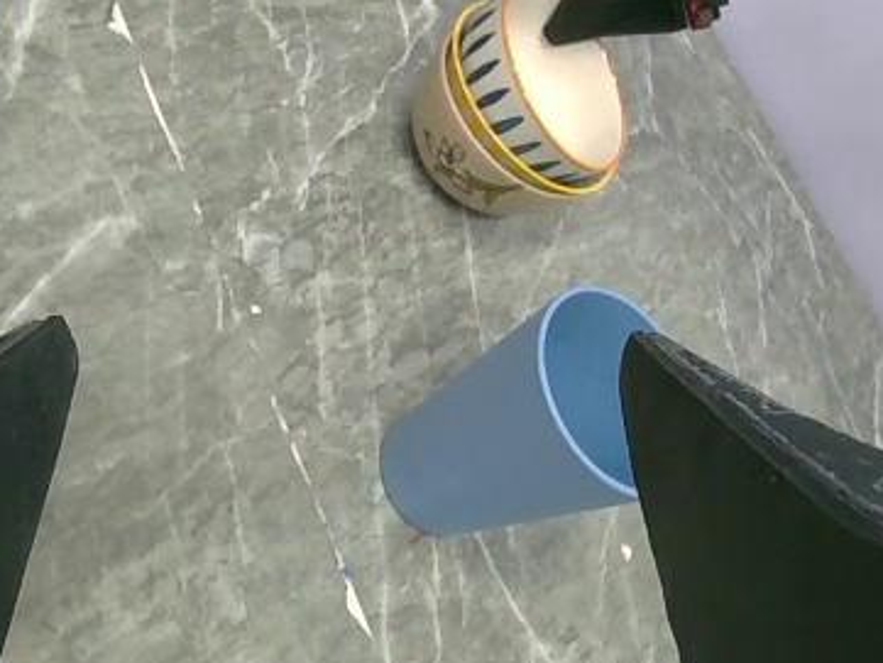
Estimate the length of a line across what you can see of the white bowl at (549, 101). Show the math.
Actual size: about 10.9 cm
Opposite edges: (487, 5), (608, 171)
Size in pixels = sqrt((608 - 487)^2 + (171 - 5)^2) = 205 px
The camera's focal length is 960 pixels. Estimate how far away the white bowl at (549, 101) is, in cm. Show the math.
Distance = focal length * actual size / size in pixels = 960 * 10.9 / 205 = 51.0 cm
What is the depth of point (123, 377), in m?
0.399
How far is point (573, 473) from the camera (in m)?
0.354
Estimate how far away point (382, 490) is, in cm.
44.6
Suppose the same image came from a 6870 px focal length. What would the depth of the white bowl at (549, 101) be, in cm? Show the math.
Distance = focal length * actual size / size in pixels = 6870 * 10.9 / 205 = 365.3 cm
